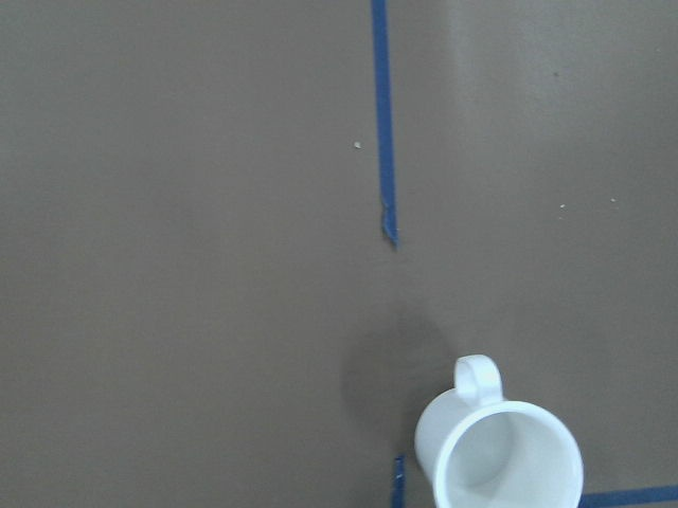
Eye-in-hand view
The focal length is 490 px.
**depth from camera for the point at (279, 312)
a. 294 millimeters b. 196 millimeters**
a

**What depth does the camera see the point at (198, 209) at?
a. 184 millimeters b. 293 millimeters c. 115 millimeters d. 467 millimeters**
b

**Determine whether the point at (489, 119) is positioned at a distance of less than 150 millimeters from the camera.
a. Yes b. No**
b

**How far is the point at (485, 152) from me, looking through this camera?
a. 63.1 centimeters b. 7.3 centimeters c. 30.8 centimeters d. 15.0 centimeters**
c

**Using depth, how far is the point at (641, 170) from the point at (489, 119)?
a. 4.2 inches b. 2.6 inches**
a

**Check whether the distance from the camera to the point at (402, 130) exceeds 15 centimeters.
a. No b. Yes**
b

